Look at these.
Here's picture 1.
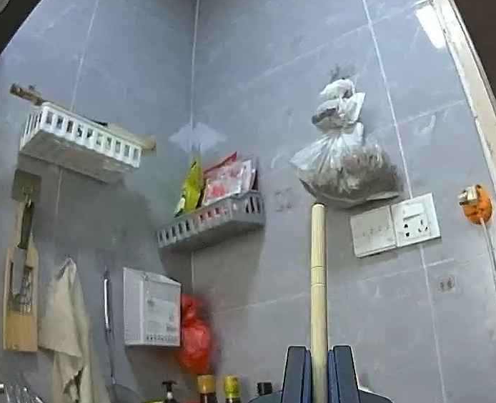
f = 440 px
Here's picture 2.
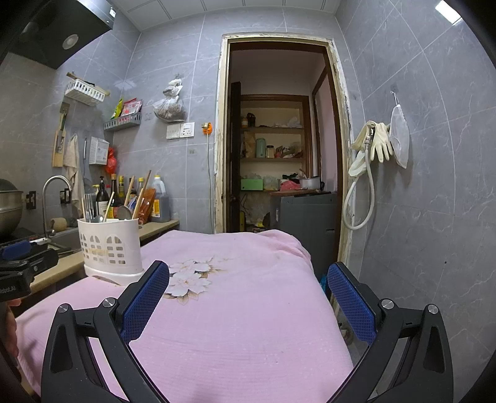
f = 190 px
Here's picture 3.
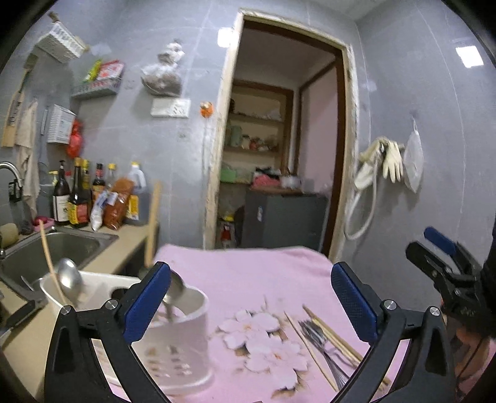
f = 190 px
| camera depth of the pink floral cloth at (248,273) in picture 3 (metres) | 0.441 |
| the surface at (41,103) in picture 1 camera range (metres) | 0.786 |
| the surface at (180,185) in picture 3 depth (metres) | 0.775 |
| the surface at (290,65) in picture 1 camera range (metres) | 1.096 |
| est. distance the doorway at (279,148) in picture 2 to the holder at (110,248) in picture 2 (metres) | 2.203 |
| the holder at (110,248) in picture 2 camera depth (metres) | 0.296 |
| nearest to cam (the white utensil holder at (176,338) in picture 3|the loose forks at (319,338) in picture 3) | white utensil holder |
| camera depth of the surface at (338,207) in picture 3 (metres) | 1.009 |
